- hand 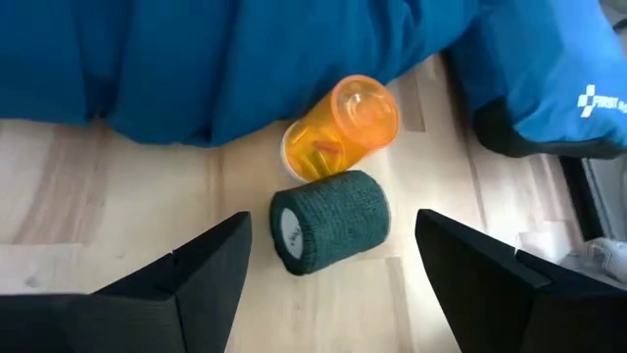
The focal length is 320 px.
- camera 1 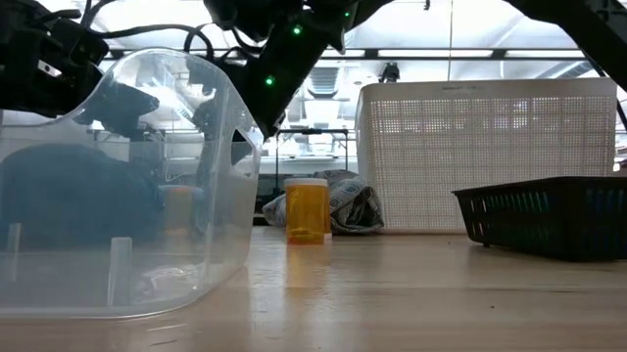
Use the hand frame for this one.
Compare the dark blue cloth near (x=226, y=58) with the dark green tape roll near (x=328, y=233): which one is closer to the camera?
the dark blue cloth
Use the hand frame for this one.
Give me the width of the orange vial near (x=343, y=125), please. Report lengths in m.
0.035m
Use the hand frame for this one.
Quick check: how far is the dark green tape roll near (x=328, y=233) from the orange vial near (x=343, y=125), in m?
0.050m
